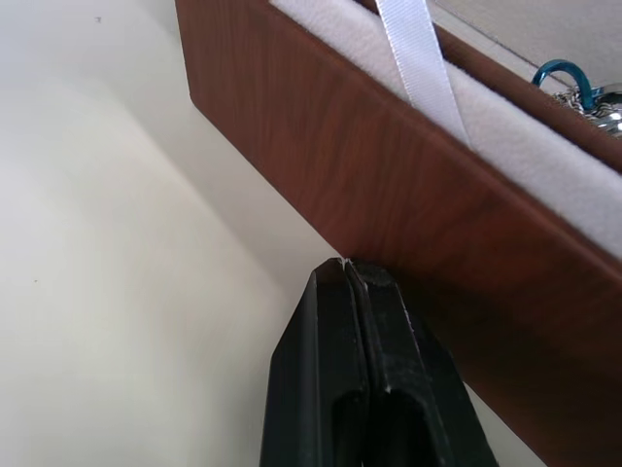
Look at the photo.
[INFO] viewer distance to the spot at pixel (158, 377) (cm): 8.5
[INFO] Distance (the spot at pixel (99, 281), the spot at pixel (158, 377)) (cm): 3.0
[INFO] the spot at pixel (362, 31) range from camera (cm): 6.6
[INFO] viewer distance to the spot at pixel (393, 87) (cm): 6.6
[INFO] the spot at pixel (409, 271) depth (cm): 7.9
